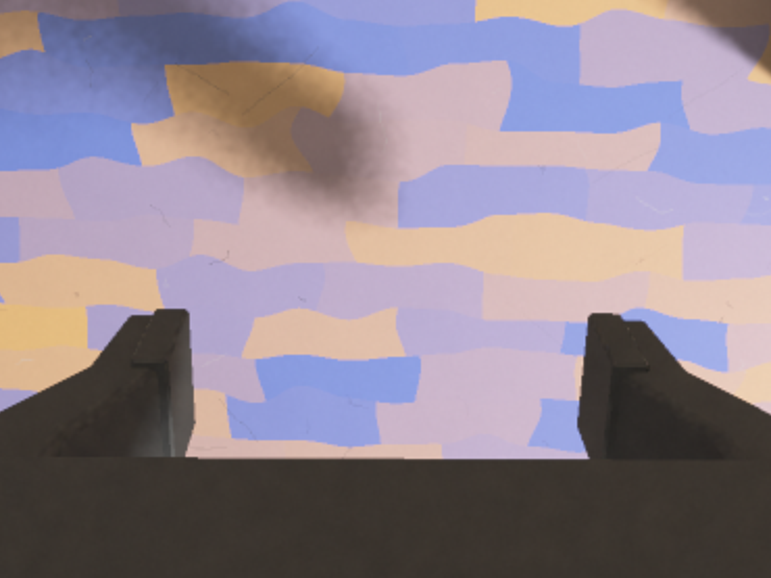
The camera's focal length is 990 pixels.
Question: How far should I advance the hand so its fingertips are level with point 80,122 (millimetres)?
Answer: 49 millimetres

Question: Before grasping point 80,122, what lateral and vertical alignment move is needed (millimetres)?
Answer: 63 millimetres left, 33 millimetres up

